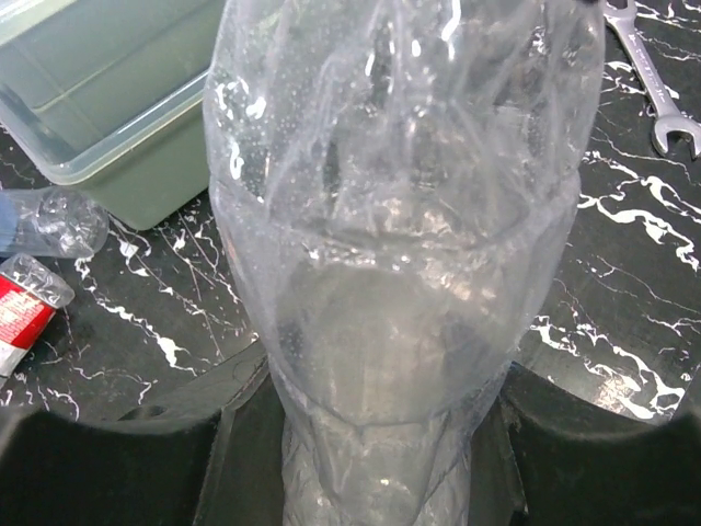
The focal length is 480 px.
**Using depth, how far is the spot at (161, 110) from the spot at (33, 256), in inches? Return JSON.**
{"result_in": 8}

**Using depth, how far is the spot at (62, 504) from the spot at (46, 35), in inches? Return JSON.**
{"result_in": 13}

**Using depth, how far is the spot at (650, 246) from the spot at (520, 386), in inches? Return JSON.**
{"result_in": 15}

**At what distance from the camera does the spot at (130, 109) appear, in inches? Return JSON.**
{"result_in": 14}

**Guess how far the spot at (520, 386) is from the lens. Answer in inches. Return JSON.**
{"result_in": 3}

